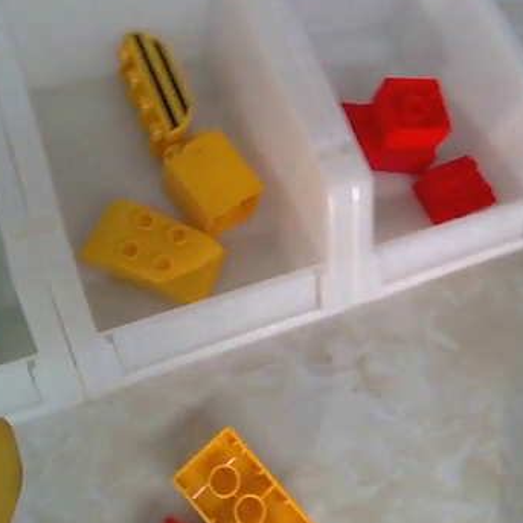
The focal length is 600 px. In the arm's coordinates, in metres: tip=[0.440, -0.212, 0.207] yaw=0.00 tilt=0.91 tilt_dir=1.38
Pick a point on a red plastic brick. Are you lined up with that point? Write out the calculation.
Red plastic brick: pixel (453, 191)
Where the gripper would land if lowered straight down: (190, 487)
Gap right in the picture ≈ 0.128 m
Gap up in the picture ≈ 0.150 m
Picture right, in the arm's axes = (cos(yaw), sin(yaw)) = (cos(0.00), sin(0.00)) = (1.000, 0.000)
Picture up, in the arm's axes = (-sin(yaw), cos(yaw)) = (0.000, 1.000)
Move = gap right * picture right + gap up * picture up = 0.128 * (1.000, 0.000) + 0.150 * (0.000, 1.000) = (0.128, 0.150) m
Goal = tip + move = (0.440, -0.212) + (0.128, 0.150) = (0.568, -0.062) m
Length of the move = sqrt(0.128^2 + 0.150^2) = 0.197 m
Lined up (within 0.02 m)? 0.197 >= 0.02, so no
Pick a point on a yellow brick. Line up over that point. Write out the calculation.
Yellow brick: pixel (148, 249)
Where the gripper would land if lowered straight down: (190, 487)
Gap right in the picture ≈ -0.027 m
Gap up in the picture ≈ 0.101 m
Picture right, in the arm's axes = (cos(yaw), sin(yaw)) = (cos(0.00), sin(0.00)) = (1.000, 0.000)
Picture up, in the arm's axes = (-sin(yaw), cos(yaw)) = (0.000, 1.000)
Move = gap right * picture right + gap up * picture up = -0.027 * (1.000, 0.000) + 0.101 * (0.000, 1.000) = (-0.027, 0.101) m
Goal = tip + move = (0.440, -0.212) + (-0.027, 0.101) = (0.413, -0.111) m
Length of the move = sqrt((-0.027)^2 + 0.101^2) = 0.105 m
Lined up before the move (within 0.02 m)? 0.105 >= 0.02, so no
